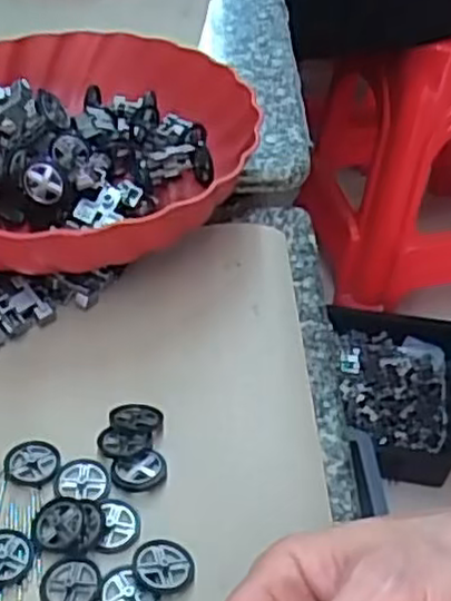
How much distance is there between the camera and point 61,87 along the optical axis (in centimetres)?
58.7

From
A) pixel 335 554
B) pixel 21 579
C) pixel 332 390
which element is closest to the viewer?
pixel 335 554

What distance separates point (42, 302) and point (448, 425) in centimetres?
95.0

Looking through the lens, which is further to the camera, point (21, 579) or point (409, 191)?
point (409, 191)

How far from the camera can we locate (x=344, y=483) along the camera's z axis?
15.13 inches

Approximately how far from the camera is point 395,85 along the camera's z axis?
1212 mm

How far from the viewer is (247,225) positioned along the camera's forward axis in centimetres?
51.6

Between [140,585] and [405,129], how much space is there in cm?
104.6

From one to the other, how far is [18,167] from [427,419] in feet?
3.080

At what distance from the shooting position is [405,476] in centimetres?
119.0

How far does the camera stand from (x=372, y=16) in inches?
48.05

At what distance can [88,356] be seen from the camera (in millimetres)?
455

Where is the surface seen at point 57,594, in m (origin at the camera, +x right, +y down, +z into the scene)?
(-0.074, 0.130, 0.331)

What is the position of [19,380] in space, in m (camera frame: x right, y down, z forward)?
(-0.118, 0.045, 0.439)

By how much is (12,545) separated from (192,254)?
215mm

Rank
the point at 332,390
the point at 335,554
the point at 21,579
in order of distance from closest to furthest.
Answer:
the point at 335,554 < the point at 21,579 < the point at 332,390

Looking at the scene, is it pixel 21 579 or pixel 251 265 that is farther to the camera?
pixel 251 265

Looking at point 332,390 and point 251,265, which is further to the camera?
point 251,265

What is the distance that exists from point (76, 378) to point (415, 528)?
24.2 centimetres

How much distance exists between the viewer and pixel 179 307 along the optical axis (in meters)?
0.471

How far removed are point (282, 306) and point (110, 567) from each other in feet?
0.650

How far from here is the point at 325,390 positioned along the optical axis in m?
0.428

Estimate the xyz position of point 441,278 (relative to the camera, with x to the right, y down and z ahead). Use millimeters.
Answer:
(376, -34, 1417)
